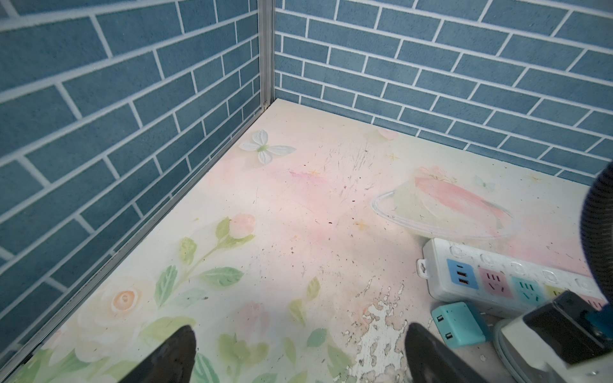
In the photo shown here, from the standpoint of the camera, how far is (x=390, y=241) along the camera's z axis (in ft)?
1.122

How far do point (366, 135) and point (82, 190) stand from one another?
0.534 meters

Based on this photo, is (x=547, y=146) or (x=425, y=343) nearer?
(x=425, y=343)

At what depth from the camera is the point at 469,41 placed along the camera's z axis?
42.7 centimetres

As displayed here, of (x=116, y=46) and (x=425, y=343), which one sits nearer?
(x=425, y=343)

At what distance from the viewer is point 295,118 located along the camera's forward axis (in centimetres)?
55.9

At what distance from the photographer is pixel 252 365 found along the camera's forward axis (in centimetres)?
22.5

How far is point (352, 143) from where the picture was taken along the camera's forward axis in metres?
0.508

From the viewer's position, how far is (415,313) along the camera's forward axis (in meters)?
0.276

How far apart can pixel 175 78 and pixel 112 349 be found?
0.354 meters

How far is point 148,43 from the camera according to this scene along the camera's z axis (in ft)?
0.951

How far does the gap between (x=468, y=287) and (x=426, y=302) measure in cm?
5.4

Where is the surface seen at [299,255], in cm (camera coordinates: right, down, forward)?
(0.0, 6.9, 31.0)

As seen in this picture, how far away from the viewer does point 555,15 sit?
1.233ft

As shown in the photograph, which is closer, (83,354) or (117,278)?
(83,354)

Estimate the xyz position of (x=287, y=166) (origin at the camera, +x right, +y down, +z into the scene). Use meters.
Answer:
(-0.024, -0.073, 0.434)

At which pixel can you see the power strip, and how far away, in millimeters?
[497,265], 299 millimeters

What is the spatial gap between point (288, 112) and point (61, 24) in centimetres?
42.4
